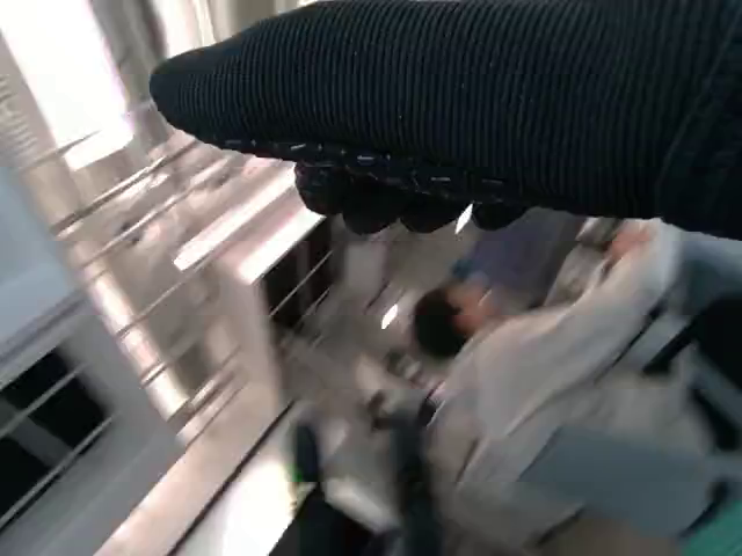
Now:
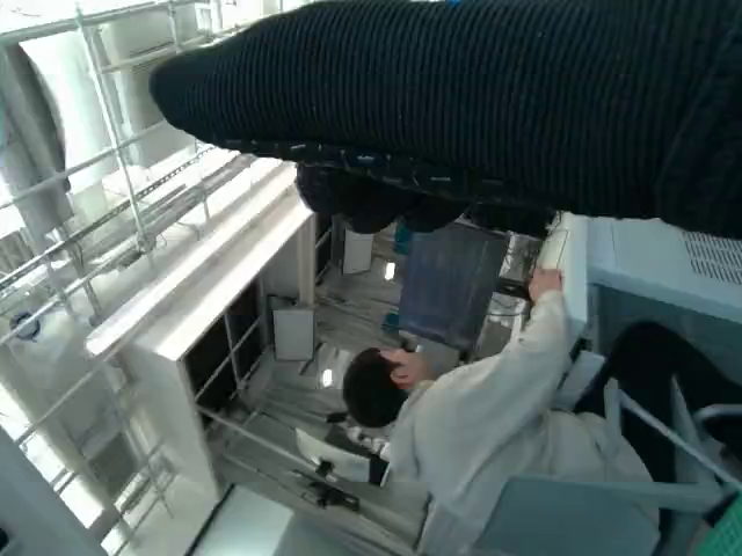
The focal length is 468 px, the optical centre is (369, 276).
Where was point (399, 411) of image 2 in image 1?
[461, 350]
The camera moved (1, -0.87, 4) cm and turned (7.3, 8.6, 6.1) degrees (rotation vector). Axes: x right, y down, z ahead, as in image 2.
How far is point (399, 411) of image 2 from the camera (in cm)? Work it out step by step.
In image 1: (461, 350)
Lens distortion: small
With the camera's turn undone = (461, 350) rotated by (-7.3, -8.6, -6.1) degrees = (402, 404)
Shift in y = 404 - 411 = -7 px, too small to triangulate
Depth: about 121.1 cm
